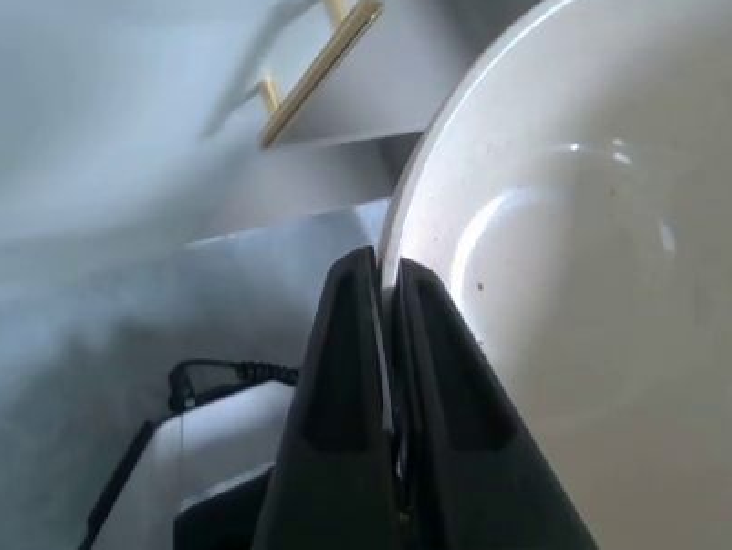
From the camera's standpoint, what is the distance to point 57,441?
76.0cm

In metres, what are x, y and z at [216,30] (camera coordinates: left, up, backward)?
(0.068, 0.110, -0.270)

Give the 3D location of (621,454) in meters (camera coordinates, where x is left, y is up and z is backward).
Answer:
(-0.070, -0.049, -0.164)

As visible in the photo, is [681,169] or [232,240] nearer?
[681,169]

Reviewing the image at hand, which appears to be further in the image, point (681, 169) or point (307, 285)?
point (307, 285)

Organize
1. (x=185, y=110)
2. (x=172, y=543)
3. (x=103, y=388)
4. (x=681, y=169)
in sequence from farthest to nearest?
(x=103, y=388) > (x=172, y=543) > (x=185, y=110) > (x=681, y=169)

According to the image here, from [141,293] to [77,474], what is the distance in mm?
259

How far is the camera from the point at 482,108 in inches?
5.37

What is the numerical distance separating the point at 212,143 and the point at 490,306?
0.311 metres

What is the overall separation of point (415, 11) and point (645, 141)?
1.853 ft

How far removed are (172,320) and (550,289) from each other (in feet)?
2.505

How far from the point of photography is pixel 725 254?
166 millimetres

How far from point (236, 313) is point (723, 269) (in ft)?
2.616

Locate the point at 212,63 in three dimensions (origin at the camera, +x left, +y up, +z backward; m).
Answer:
(0.077, 0.106, -0.299)

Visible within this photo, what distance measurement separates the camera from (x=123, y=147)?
1.174ft

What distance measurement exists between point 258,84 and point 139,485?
0.441 m

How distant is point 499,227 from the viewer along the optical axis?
0.537ft

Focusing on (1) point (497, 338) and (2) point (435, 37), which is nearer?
(1) point (497, 338)

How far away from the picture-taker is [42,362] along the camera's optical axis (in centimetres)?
76.2

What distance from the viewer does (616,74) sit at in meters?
0.148

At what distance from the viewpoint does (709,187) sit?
0.164m

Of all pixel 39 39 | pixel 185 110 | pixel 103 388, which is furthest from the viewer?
pixel 103 388

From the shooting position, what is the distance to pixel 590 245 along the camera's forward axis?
0.559 feet
